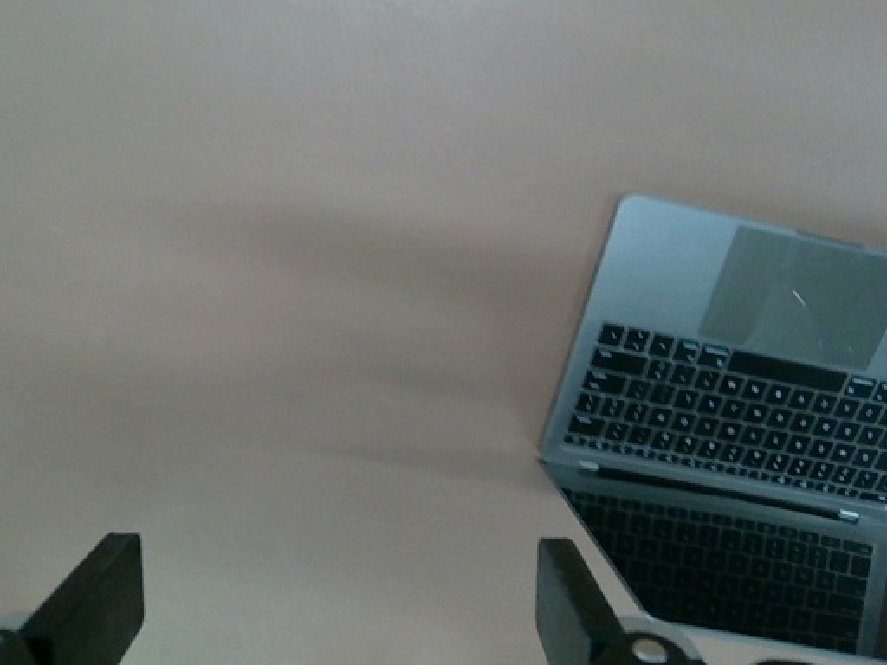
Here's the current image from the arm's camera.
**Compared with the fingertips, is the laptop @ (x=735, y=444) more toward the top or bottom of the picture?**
The laptop @ (x=735, y=444) is closer to the top edge than the fingertips.

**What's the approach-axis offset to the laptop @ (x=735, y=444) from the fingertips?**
Roughly 340 mm ahead of the tips.

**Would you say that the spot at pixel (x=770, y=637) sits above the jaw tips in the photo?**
No.

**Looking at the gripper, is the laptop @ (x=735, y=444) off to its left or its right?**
The answer is right.

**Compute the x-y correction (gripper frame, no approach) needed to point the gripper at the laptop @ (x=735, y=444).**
Move 277 mm right and 80 mm down.

